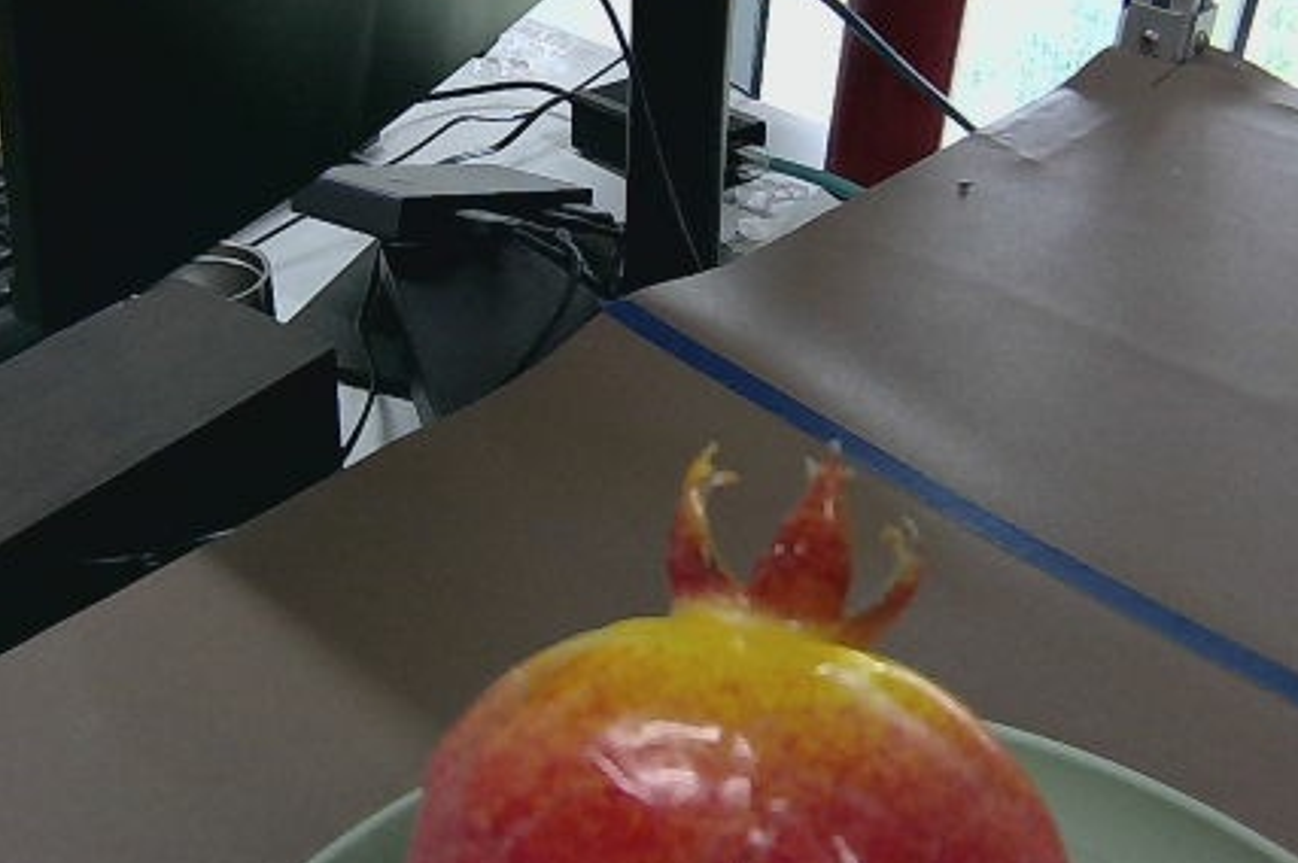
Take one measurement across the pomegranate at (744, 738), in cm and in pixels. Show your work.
Actual span ≈ 6.0 cm
Edges: (445, 738), (992, 738)
Span in the image = 992 - 445 = 547 px
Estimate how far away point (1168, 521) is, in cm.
37.4
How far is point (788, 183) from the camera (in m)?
0.72
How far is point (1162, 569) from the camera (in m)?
0.36
